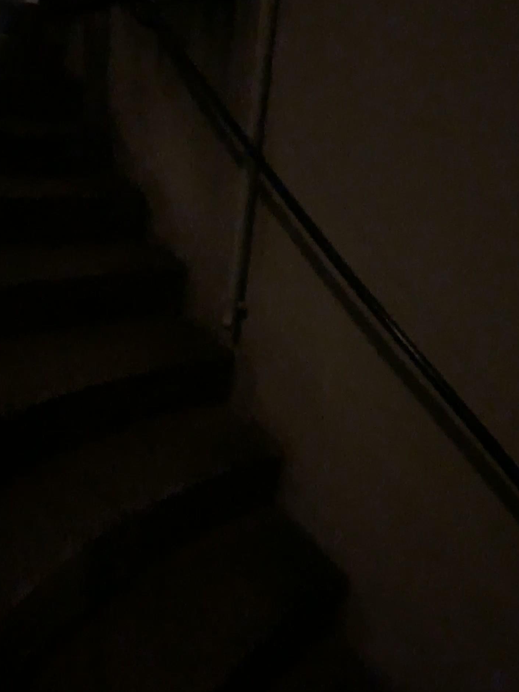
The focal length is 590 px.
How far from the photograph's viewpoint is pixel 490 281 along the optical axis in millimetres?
1089

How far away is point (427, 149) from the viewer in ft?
3.81

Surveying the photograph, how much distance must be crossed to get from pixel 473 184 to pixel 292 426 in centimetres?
82

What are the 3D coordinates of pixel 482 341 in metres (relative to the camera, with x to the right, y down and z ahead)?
(0.42, -0.01, 1.12)

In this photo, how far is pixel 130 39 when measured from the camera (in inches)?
84.0

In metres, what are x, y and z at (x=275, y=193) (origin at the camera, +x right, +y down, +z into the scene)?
(0.04, -0.41, 1.58)

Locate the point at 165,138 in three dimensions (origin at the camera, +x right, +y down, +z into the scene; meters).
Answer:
(-0.32, -0.71, 2.00)

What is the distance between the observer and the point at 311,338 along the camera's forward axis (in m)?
1.54

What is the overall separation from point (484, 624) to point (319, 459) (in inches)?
21.1

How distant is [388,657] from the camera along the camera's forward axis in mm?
1414

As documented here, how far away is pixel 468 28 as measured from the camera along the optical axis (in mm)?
1059

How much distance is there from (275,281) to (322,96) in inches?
19.3

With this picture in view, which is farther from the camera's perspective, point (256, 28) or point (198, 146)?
point (198, 146)

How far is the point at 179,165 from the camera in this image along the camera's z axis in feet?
6.42

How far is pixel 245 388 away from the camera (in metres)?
1.82

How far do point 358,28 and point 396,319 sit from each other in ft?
2.07

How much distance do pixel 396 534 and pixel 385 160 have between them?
0.83 meters

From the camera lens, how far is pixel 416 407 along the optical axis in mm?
1275

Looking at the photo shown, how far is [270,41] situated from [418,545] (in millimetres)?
1266

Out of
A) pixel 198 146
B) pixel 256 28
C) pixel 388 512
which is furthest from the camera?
pixel 198 146

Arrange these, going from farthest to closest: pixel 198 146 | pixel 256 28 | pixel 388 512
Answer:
pixel 198 146, pixel 256 28, pixel 388 512
